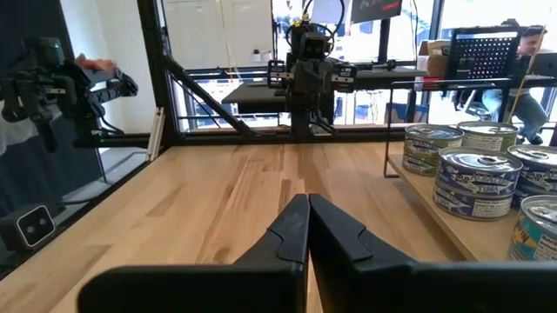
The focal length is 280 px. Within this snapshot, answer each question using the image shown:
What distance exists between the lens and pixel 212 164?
2.113 feet

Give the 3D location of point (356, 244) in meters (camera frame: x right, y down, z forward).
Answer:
(0.017, 0.020, 0.066)

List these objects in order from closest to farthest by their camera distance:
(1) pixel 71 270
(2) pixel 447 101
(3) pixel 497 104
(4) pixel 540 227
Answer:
1. (4) pixel 540 227
2. (1) pixel 71 270
3. (3) pixel 497 104
4. (2) pixel 447 101

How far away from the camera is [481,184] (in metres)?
0.314

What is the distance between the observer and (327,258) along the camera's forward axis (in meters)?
0.076

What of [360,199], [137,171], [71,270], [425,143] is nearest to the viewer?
[71,270]

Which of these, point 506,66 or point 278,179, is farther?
point 506,66

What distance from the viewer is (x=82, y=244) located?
38.2 cm

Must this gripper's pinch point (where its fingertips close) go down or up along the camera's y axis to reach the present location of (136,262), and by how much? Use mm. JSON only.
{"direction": "down", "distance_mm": 111}

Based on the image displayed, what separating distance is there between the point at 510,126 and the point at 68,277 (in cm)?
67.6

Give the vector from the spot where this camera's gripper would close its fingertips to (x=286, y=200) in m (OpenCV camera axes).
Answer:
(-0.007, 0.053, 0.371)

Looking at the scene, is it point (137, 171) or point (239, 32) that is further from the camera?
point (239, 32)

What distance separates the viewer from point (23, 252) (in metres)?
0.356

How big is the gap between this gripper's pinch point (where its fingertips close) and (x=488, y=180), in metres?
0.295

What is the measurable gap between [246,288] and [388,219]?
1.383 feet

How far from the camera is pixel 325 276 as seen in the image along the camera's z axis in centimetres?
7.9

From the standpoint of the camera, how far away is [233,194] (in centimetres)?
50.6

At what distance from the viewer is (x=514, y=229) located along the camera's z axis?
24.5 cm

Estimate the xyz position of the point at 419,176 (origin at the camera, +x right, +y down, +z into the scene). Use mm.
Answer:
(214, 29, 447)

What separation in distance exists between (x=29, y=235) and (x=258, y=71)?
3300mm

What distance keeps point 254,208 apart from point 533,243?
34.5 centimetres

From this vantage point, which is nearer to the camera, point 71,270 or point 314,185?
point 71,270

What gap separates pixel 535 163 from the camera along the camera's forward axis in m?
0.323

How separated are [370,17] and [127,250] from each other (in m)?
1.258

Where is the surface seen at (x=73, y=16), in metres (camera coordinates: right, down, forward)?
(-2.030, -1.355, 2.688)

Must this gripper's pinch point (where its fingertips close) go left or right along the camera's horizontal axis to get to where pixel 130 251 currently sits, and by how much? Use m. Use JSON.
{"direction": "left", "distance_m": 0.212}

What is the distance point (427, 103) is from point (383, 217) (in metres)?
3.235
